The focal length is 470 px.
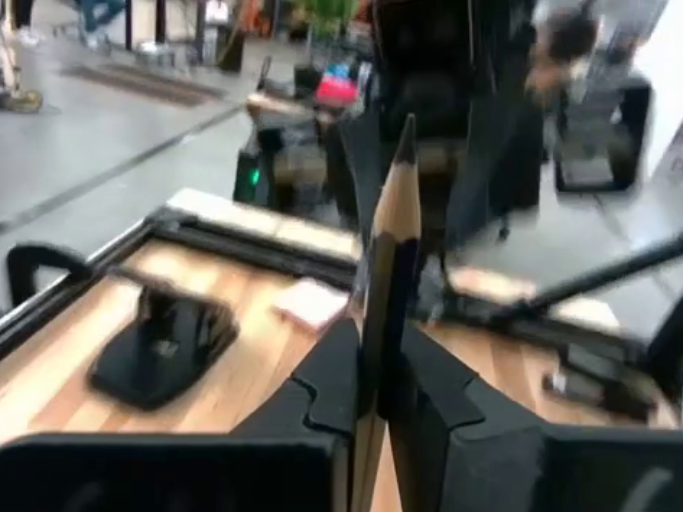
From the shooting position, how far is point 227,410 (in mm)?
442

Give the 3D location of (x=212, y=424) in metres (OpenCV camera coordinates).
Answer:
(-0.118, 0.155, 0.424)

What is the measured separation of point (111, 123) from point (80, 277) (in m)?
3.517

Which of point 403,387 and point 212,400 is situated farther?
point 212,400

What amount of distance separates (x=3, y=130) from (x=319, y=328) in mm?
3430

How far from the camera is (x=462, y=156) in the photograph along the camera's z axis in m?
0.232

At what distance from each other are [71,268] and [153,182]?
2.481 m

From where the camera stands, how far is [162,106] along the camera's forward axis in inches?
164.50

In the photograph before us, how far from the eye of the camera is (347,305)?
0.622 m

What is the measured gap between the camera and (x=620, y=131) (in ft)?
0.723

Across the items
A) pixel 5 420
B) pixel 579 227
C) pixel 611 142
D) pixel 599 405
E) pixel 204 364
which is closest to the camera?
pixel 611 142

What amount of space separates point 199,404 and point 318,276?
271mm

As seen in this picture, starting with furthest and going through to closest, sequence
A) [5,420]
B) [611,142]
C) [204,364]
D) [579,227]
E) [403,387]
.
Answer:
[579,227] > [204,364] > [5,420] > [611,142] > [403,387]

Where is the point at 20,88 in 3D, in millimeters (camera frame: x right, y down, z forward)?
(-2489, -1301, 3543)

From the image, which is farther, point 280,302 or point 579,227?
point 579,227

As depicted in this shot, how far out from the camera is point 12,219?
2.165 meters

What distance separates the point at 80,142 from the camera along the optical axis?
3.110 meters

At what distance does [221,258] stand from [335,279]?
16.7 centimetres

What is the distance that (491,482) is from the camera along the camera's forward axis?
0.047 meters

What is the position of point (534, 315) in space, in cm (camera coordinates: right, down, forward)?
(26.5, 8.1, 64.5)

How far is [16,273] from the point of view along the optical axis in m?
0.525

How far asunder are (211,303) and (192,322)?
0.059 meters

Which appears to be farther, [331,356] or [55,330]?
[55,330]
